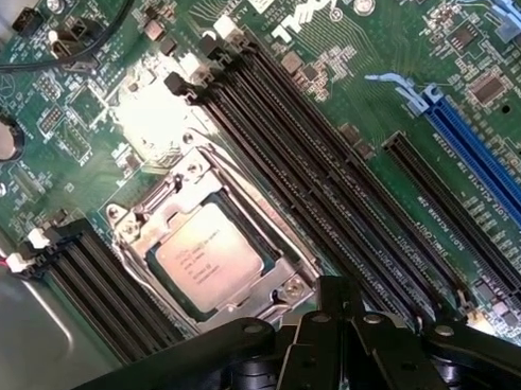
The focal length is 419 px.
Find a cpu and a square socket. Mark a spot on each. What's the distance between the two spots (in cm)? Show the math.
Cpu: at (208, 259), depth ≈ 18.7 cm
Square socket: at (158, 208), depth ≈ 19.1 cm
Offset across the image ≈ 3.3 cm
Depth offset = 19.1 - 18.7 = 0.4 cm
Total distance = √(offset across the image² + depth offset²) = √(3.3² + 0.4²) = 3.3 cm
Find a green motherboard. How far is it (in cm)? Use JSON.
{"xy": [386, 39], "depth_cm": 16.1}
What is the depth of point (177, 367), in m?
0.087
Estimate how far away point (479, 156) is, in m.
0.151
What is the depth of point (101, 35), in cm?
16.9
